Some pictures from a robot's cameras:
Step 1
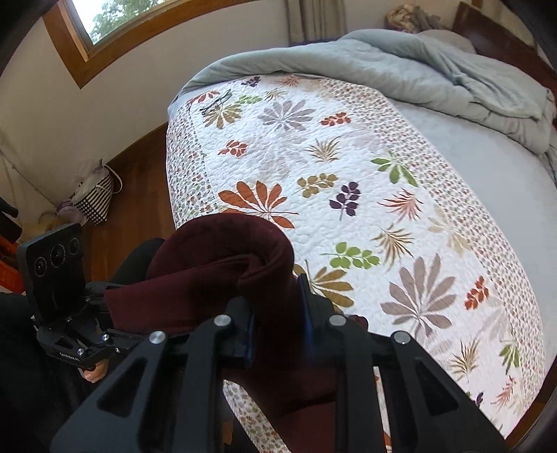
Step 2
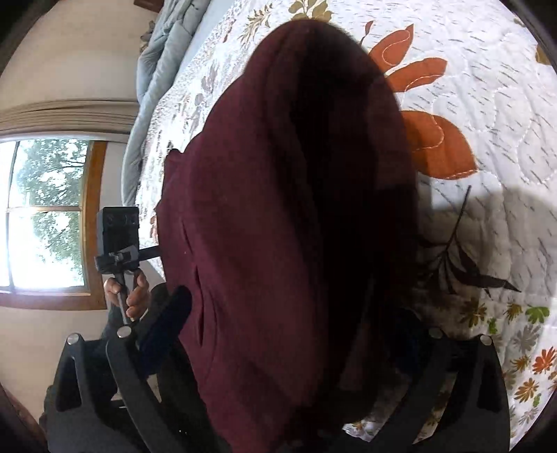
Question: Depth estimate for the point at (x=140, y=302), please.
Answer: 30.9 cm

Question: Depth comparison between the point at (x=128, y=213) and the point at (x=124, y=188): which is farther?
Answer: The point at (x=124, y=188)

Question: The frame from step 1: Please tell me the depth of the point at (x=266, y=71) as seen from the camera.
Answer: 62.6 cm

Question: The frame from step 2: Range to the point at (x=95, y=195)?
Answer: 116.9 cm

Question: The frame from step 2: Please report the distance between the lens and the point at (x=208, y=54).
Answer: 35.7 cm

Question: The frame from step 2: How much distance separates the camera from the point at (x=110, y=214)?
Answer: 28.2 cm

